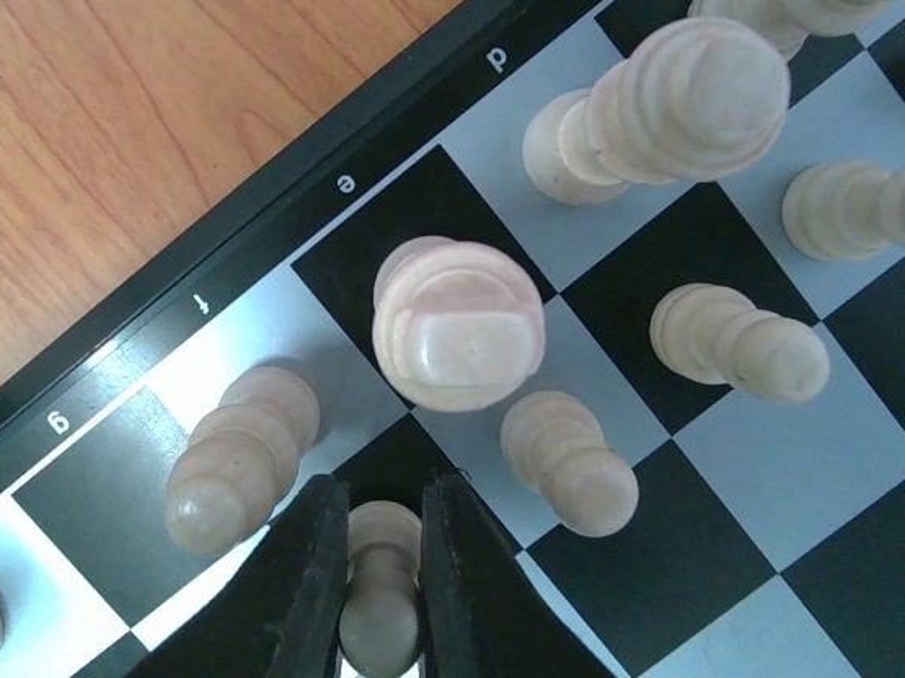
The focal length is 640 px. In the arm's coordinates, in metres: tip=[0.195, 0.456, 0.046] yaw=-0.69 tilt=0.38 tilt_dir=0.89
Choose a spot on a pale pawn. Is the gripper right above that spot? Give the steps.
Pale pawn: pixel (384, 613)
Spot straight below the gripper: (391, 505)
Gap right in the picture: about -0.001 m
Gap up in the picture: about -0.007 m
Picture right, in the arm's axes = (cos(yaw), sin(yaw)) = (cos(-0.69), sin(-0.69)) = (0.771, -0.637)
Picture up, in the arm's axes = (-sin(yaw), cos(yaw)) = (0.637, 0.771)
Move = gap right * picture right + gap up * picture up = -0.001 * (0.771, -0.637) + (-0.007) * (0.637, 0.771) = (-0.005, -0.005) m
Goal = tip + move = (0.195, 0.456) + (-0.005, -0.005) = (0.190, 0.451) m
Distance to move = sqrt((-0.005)^2 + (-0.005)^2) = 0.007 m
Lined up (within 0.02 m)? 0.007 < 0.02, so yes
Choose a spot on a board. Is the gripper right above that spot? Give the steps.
Board: pixel (742, 458)
Spot straight below the gripper: (391, 505)
Gap right in the picture: about 0.060 m
Gap up in the picture: about 0.003 m
Picture right, in the arm's axes = (cos(yaw), sin(yaw)) = (cos(-0.69), sin(-0.69)) = (0.771, -0.637)
Picture up, in the arm's axes = (-sin(yaw), cos(yaw)) = (0.637, 0.771)
Move = gap right * picture right + gap up * picture up = 0.060 * (0.771, -0.637) + 0.003 * (0.637, 0.771) = (0.048, -0.036) m
Goal = tip + move = (0.195, 0.456) + (0.048, -0.036) = (0.243, 0.420) m
Distance to move = sqrt(0.048^2 + (-0.036)^2) = 0.060 m
Lined up (within 0.02 m)? 0.060 >= 0.02, so no
